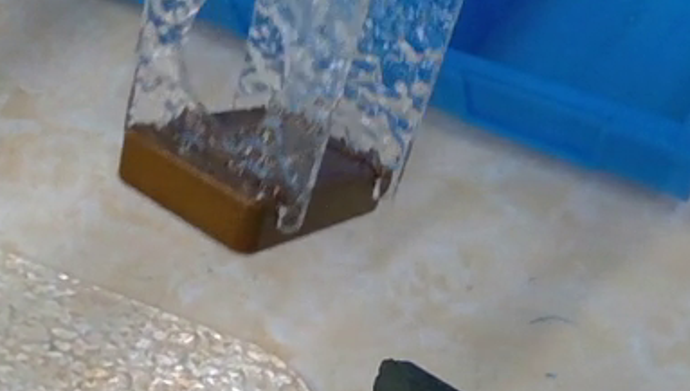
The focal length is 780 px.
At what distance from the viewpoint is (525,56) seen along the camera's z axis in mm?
469

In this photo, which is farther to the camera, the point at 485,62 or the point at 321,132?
the point at 485,62

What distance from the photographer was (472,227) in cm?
41.5

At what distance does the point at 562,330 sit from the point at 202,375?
6.81 inches

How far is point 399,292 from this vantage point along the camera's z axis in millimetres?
400

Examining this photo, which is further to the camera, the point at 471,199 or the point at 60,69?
the point at 60,69

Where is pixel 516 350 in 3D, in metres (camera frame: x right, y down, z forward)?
(0.077, 0.072, 0.374)

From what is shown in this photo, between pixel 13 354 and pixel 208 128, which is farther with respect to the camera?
pixel 13 354

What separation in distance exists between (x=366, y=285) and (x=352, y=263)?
0.01 meters

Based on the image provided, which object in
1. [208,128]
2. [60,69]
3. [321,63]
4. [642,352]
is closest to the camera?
[321,63]

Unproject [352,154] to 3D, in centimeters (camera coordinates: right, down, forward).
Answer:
(0.1, -1.3, 25.5)

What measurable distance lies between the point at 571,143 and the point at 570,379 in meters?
0.11

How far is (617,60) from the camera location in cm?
45.9

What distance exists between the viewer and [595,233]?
40.3 cm

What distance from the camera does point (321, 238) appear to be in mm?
424

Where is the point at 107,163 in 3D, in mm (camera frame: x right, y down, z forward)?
(-151, -21, 482)

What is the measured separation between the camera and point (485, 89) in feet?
1.31

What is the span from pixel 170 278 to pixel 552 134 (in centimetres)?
20.8

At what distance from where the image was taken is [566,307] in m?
0.38

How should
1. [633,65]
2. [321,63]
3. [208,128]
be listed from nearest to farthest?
1. [321,63]
2. [208,128]
3. [633,65]

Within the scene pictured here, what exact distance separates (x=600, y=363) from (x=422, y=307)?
0.269 feet

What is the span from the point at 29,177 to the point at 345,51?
347 mm

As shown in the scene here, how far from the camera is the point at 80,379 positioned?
39.5 centimetres
